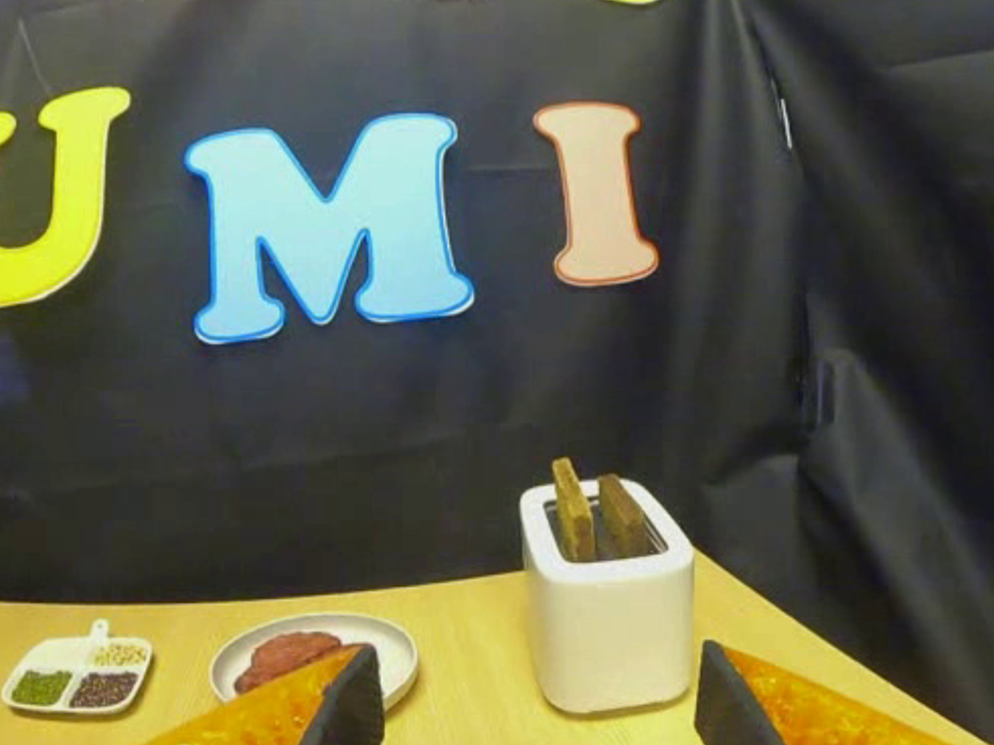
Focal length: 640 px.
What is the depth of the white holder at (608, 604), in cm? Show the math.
True span ≈ 12.2 cm
Opposite edges: (530, 602), (694, 588)
Span in the image = √((694 - 530)² + (602 - 588)²) = 165 px
Depth = focal length · true span / span in the image = 640 · 12.2 / 165 = 47.3 cm
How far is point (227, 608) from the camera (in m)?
0.69
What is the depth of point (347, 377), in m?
0.83
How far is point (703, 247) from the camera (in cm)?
98.1
